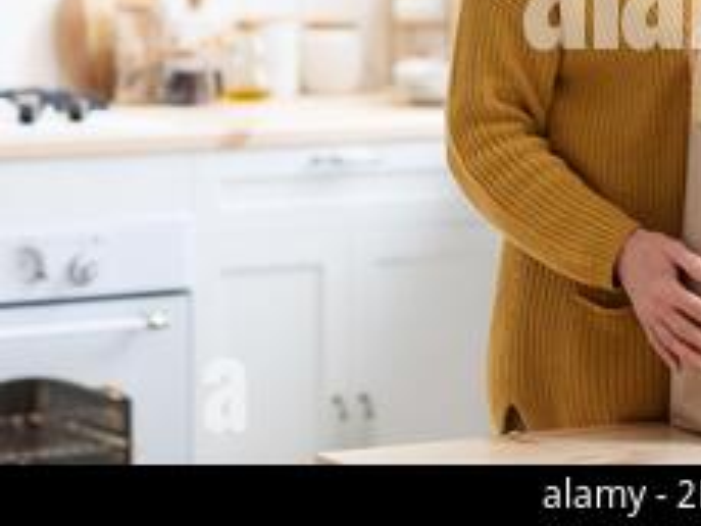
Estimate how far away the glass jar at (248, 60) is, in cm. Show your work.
Edges: (239, 20), (247, 101)
Actual span ≈ 16.4 cm
Span in the image = √((247 - 239)² + (101 - 20)²) = 81 px
Focal length ≈ 3480 px
Distance from the camera = focal length × actual span / span in the image = 3480 × 16.4 / 81 = 704.6 cm
